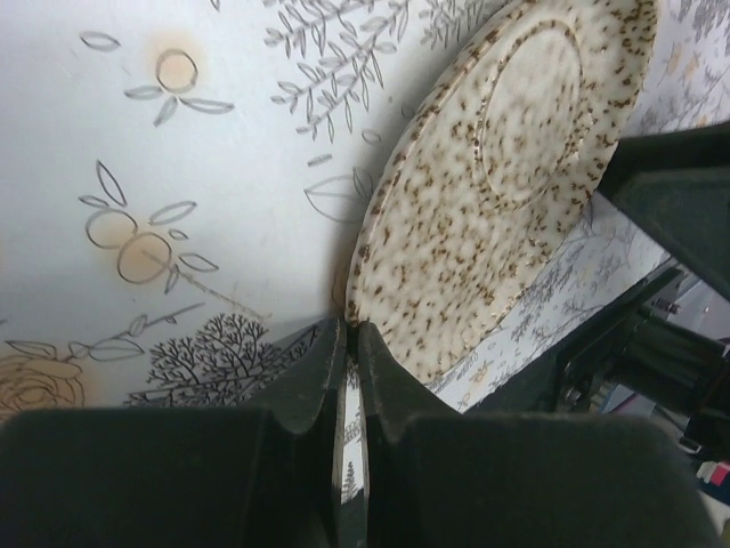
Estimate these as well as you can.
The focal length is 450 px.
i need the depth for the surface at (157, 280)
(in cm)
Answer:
Roughly 10.8 cm
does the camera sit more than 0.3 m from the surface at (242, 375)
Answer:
No
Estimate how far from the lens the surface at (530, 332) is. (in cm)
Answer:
Roughly 25.6 cm
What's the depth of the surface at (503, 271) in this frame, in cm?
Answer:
Roughly 19.8 cm
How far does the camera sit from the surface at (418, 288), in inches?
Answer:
Roughly 6.5 in
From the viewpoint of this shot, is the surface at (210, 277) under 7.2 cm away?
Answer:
No
